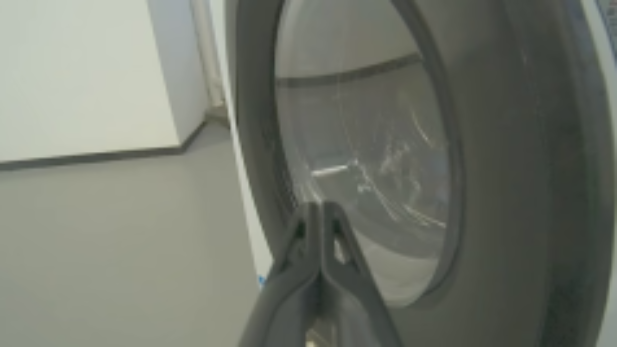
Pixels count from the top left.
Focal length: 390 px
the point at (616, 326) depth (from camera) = 29 centimetres
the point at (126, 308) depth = 83 centimetres
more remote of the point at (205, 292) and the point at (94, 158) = the point at (94, 158)
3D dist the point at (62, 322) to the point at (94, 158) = 99 centimetres
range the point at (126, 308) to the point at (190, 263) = 17 centimetres
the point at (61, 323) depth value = 81 centimetres
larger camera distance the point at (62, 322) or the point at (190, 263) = the point at (190, 263)
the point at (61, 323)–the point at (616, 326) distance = 93 centimetres
